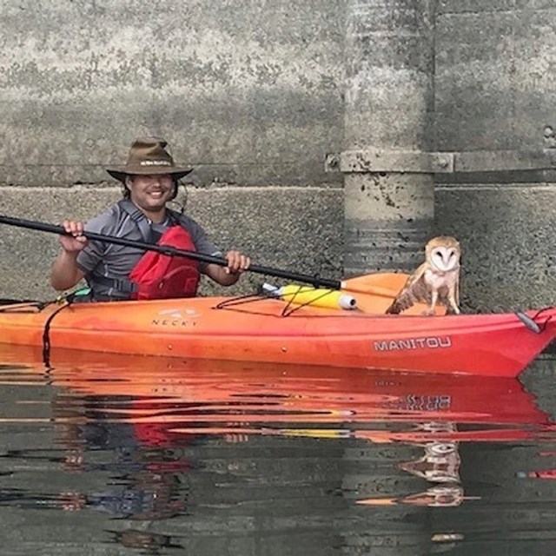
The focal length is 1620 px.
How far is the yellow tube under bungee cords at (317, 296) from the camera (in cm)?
794.1
